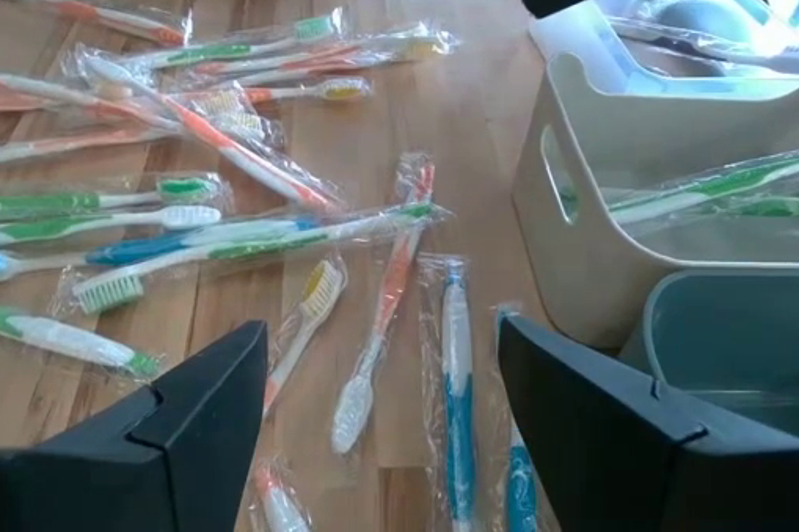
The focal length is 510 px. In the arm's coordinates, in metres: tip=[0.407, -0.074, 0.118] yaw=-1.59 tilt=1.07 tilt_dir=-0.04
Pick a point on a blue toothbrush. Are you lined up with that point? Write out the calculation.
Blue toothbrush: at (457, 364)
Where the gripper would land if lowered vertically: (358, 494)
Gap right in the image ≈ 0.046 m
Gap up in the image ≈ 0.056 m
Image right, in the arm's axes = (cos(yaw), sin(yaw)) = (cos(-1.59), sin(-1.59)) = (-0.019, -1.000)
Image up, in the arm's axes = (-sin(yaw), cos(yaw)) = (1.000, -0.019)
Move = gap right × image right + gap up × image up = 0.046 × (-0.019, -1.000) + 0.056 × (1.000, -0.019) = (0.055, -0.047) m
Target = tip + move = (0.407, -0.074) + (0.055, -0.047) = (0.462, -0.121) m
Length of the move = √(0.055² + (-0.047)²) = 0.072 m
Lined up (within 0.02 m)? 0.072 ≥ 0.02, so no
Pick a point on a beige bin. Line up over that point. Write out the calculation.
Beige bin: at (619, 142)
Where the gripper would land if lowered vertically: (358, 494)
Gap right in the image ≈ 0.158 m
Gap up in the image ≈ 0.193 m
Image right, in the arm's axes = (cos(yaw), sin(yaw)) = (cos(-1.59), sin(-1.59)) = (-0.019, -1.000)
Image up, in the arm's axes = (-sin(yaw), cos(yaw)) = (1.000, -0.019)
Move = gap right × image right + gap up × image up = 0.158 × (-0.019, -1.000) + 0.193 × (1.000, -0.019) = (0.190, -0.162) m
Target = tip + move = (0.407, -0.074) + (0.190, -0.162) = (0.597, -0.236) m
Length of the move = √(0.190² + (-0.162)²) = 0.250 m
Already lined up (within 0.02 m)? 0.250 ≥ 0.02, so no
